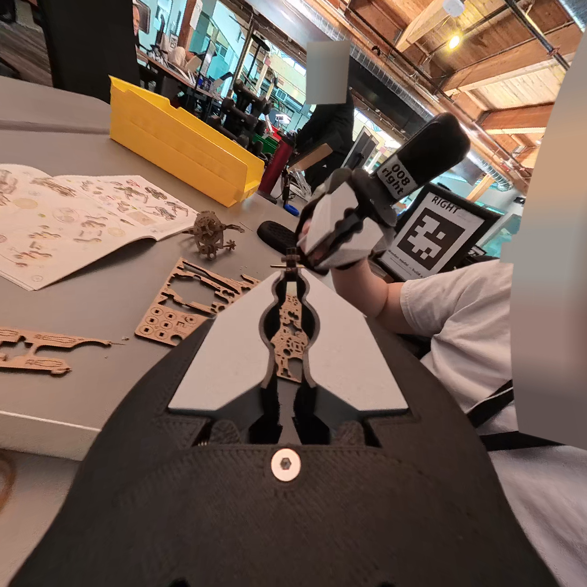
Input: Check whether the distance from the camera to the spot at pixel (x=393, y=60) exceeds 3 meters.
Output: yep
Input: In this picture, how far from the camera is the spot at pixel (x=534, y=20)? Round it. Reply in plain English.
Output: The spot at pixel (x=534, y=20) appears at a camera distance of 2.8 meters.
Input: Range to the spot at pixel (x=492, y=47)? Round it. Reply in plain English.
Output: The distance between the lens and the spot at pixel (x=492, y=47) is 3.6 meters.
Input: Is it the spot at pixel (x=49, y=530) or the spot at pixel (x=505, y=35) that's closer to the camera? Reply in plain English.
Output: Of the spot at pixel (x=49, y=530) and the spot at pixel (x=505, y=35), the camera is closer to the spot at pixel (x=49, y=530).
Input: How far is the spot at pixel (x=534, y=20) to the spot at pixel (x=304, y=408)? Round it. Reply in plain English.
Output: The spot at pixel (x=534, y=20) and the spot at pixel (x=304, y=408) sit about 5.0 meters from each other.
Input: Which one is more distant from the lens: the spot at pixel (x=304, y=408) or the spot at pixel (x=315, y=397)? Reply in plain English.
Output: Of the spot at pixel (x=304, y=408) and the spot at pixel (x=315, y=397), the one with the larger depth is the spot at pixel (x=304, y=408).
